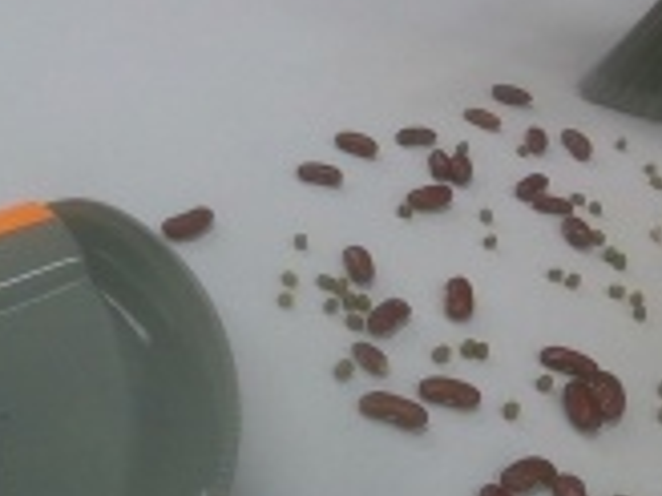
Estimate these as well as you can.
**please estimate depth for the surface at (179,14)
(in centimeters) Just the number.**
38.6

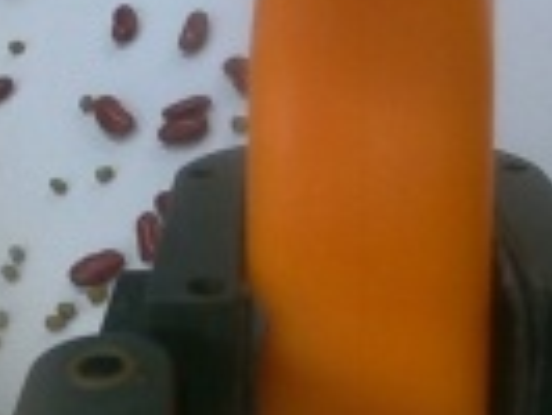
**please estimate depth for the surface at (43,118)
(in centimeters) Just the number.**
27.7

